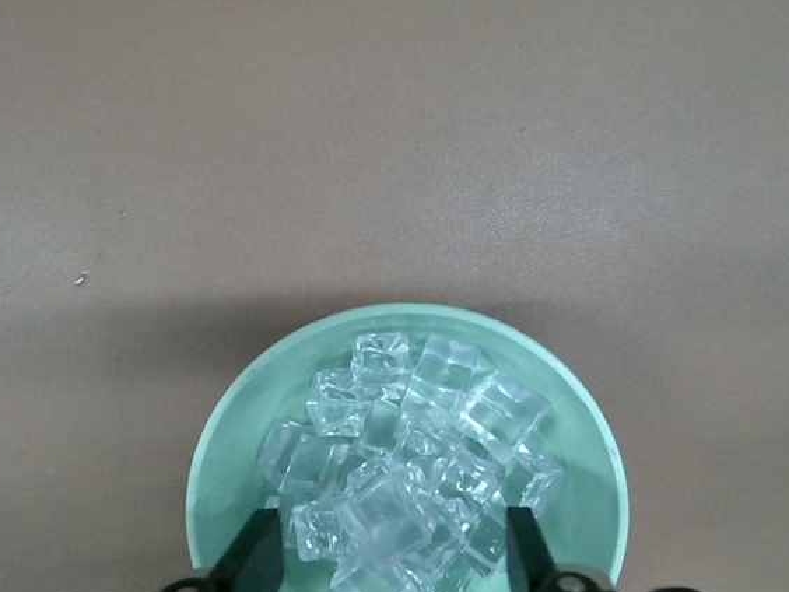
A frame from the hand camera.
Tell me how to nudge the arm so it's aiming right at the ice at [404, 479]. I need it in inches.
right 0.1 in, up 0.3 in
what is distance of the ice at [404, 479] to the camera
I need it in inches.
about 7.2 in
